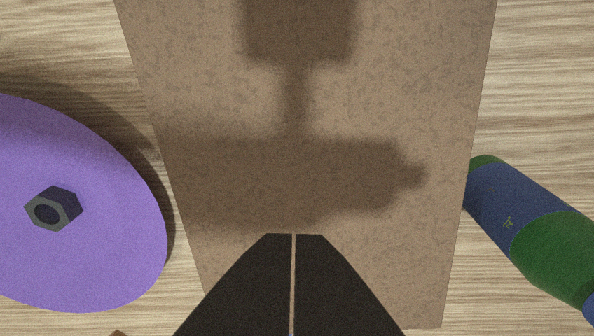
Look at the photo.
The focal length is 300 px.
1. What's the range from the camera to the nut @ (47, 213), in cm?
Around 25.4 cm.
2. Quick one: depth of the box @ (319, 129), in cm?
Around 13.7 cm.
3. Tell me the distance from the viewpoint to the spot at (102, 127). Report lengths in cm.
Around 23.2 cm.
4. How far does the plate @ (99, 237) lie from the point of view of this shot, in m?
Around 0.274 m.
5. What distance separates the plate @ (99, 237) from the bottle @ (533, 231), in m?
Around 0.333 m.
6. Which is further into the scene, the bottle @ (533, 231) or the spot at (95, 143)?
The spot at (95, 143).
